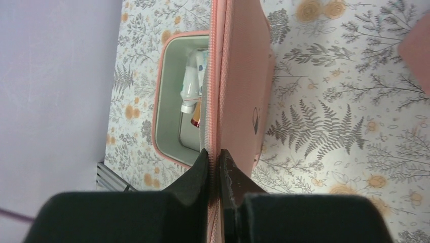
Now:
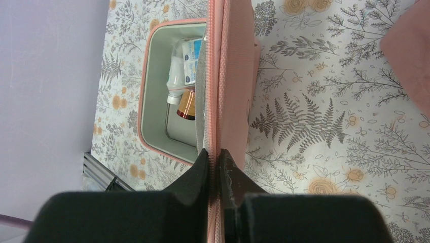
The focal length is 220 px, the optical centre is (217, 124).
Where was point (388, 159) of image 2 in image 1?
[412, 165]
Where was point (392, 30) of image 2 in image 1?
[410, 34]
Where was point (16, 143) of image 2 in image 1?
[34, 154]
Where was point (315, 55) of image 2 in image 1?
[330, 62]
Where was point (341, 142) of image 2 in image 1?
[361, 148]
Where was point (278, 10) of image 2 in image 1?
[291, 19]
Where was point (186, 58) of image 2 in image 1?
[200, 68]
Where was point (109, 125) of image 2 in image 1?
[122, 135]
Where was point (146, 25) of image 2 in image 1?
[158, 36]
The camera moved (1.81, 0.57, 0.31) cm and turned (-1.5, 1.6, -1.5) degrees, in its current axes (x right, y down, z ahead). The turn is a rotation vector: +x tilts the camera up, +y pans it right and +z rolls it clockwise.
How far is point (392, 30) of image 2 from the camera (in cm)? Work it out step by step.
Match in image 1: (410, 34)
Lens distortion: small
With the camera's turn undone = (410, 34) rotated by (1.5, -1.6, 1.5) degrees = (404, 34)
Shift in x = 404 - 392 = 12 px
Pixels from centre = 404 - 217 = 187 px
Depth = (focal length · move right - pixels from centre · move ahead) / shift = (220 · 1.81 - 187 · 0.31) / 12 = (398.2 - 57.97) / 12 = 340.23 / 12 = 28.4 cm
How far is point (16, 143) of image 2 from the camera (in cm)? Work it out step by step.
Match in image 1: (34, 154)
Lens distortion: small
With the camera's turn undone = (34, 154) rotated by (1.5, -1.6, 1.5) degrees = (23, 144)
Shift in x = 23 - 16 = 7 px, too small to triangulate
Estimated depth ≈ 64.1 cm
